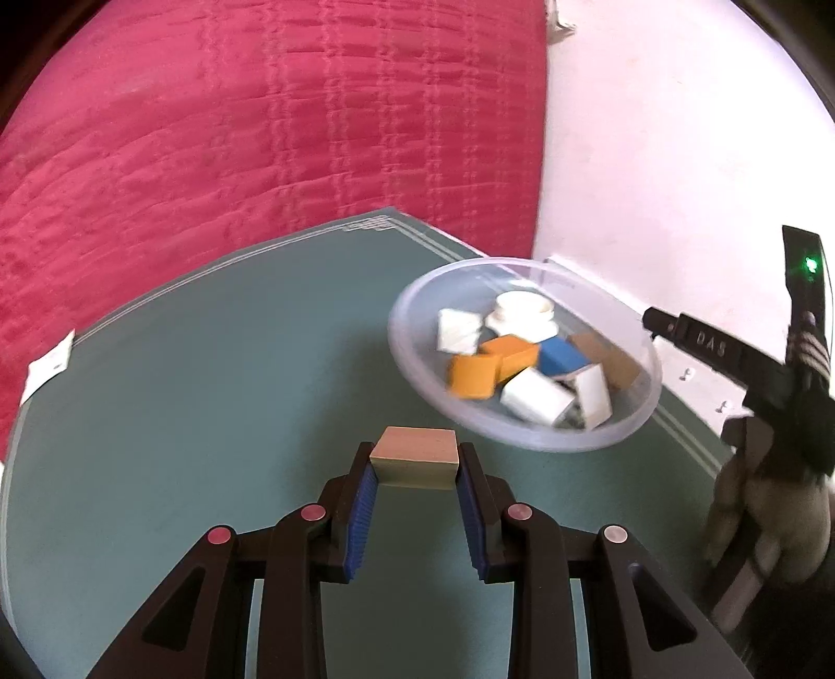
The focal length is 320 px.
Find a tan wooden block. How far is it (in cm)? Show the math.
Position in the image: (410, 458)
Opposite edges: (370, 455), (458, 460)
Size in the image = √((458 − 370)² + (460 − 455)²) = 88 px
Real size ≈ 3.1 cm
Distance = focal length × real size ÷ size in the image = 320 × 3.1 ÷ 88 = 11.3 cm
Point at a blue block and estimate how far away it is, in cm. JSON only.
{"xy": [561, 356], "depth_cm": 22.7}
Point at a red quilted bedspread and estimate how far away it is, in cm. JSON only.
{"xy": [276, 152], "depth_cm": 40.6}
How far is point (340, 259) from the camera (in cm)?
39.3
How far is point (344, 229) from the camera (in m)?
0.47
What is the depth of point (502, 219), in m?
0.76
